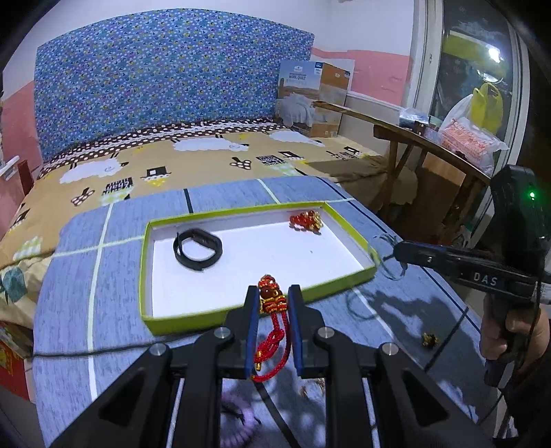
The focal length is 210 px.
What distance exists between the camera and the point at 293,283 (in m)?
0.24

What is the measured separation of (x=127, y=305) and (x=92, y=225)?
197 mm

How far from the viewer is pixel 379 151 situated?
1.18 meters

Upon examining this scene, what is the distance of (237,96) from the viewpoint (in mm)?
1194

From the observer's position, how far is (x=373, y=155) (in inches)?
43.83

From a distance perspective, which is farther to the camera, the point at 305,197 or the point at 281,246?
the point at 305,197

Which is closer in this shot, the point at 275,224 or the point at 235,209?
the point at 235,209

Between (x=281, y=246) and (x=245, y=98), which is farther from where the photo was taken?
(x=245, y=98)

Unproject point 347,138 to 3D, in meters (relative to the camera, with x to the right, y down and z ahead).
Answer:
(0.536, -0.705, 1.341)

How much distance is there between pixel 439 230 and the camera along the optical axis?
97.1cm

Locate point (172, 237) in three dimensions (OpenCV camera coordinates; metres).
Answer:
(-0.141, 0.002, 0.274)

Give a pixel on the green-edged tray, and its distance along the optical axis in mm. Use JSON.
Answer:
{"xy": [358, 238], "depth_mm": 288}

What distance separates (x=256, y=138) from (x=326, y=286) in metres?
1.01

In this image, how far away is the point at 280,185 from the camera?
0.44 meters

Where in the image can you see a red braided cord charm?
[272,310]

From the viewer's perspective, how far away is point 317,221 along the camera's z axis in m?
0.32

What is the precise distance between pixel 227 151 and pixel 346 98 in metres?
1.04

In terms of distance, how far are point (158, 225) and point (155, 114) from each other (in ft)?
3.82

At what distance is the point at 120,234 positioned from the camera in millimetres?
266
